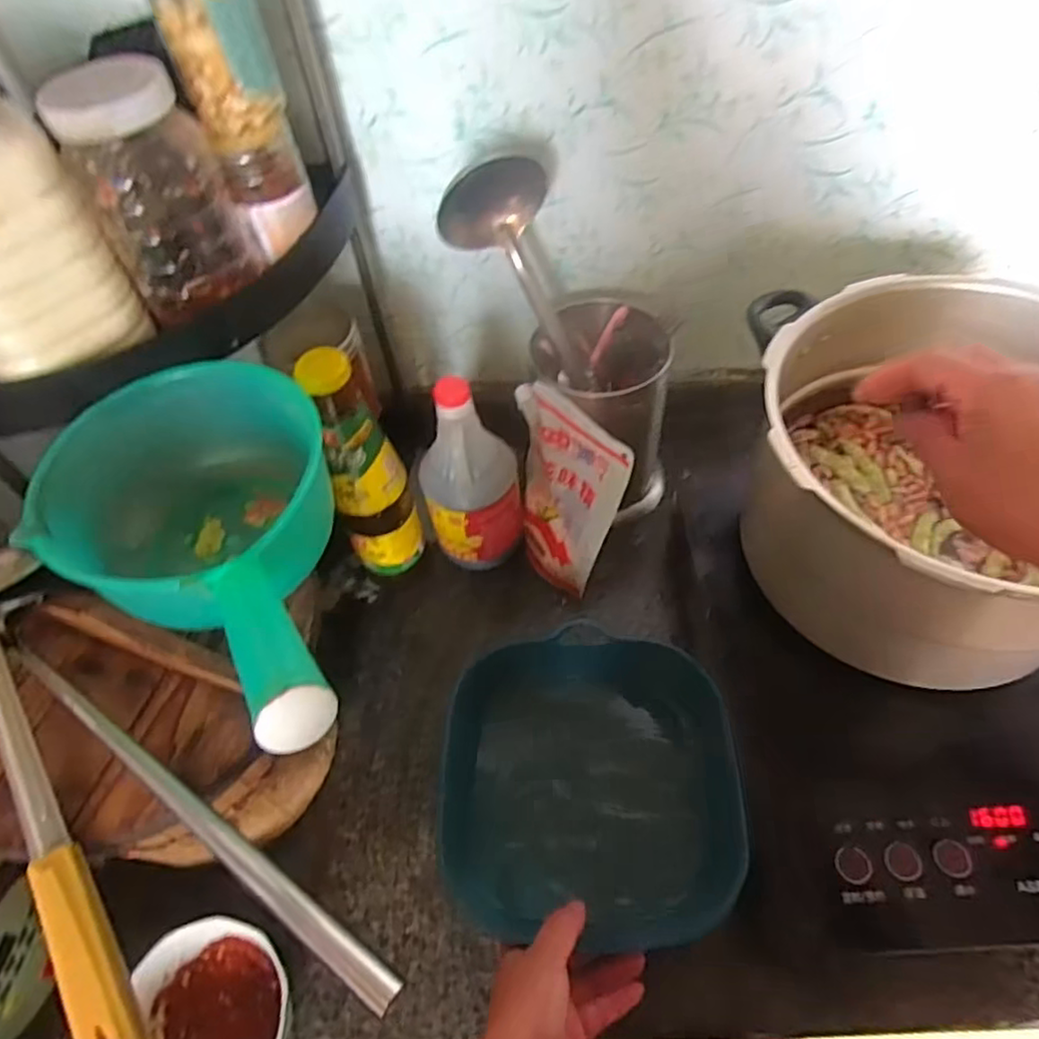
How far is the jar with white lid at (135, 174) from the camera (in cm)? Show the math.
Opposite edges: (85, 62), (220, 300)
Real span ≈ 17.7 cm
Apparent span = √((220 − 85)² + (300 − 62)²) = 274 px
Focal length ≈ 680 px
Depth = focal length × real span / apparent span = 680 × 17.7 / 274 = 43.9 cm
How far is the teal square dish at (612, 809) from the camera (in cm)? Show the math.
Opposite edges: (589, 624), (589, 956)
Real span ≈ 25.2 cm
Apparent span = 956 − 624 = 332 px
Depth = focal length × real span / apparent span = 680 × 25.2 / 332 = 51.6 cm
